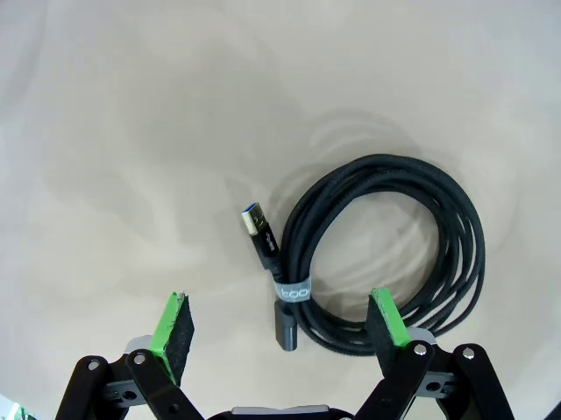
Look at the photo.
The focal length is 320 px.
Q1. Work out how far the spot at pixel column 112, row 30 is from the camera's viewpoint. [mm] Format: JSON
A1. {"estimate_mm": 132}

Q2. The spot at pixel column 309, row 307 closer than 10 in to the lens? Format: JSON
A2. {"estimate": true}

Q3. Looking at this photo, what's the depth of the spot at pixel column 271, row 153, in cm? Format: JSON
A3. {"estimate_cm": 16.3}

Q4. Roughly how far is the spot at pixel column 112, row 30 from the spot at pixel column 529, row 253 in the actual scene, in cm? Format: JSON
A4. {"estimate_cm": 33.0}

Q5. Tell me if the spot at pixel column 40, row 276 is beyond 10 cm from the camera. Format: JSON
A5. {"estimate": true}

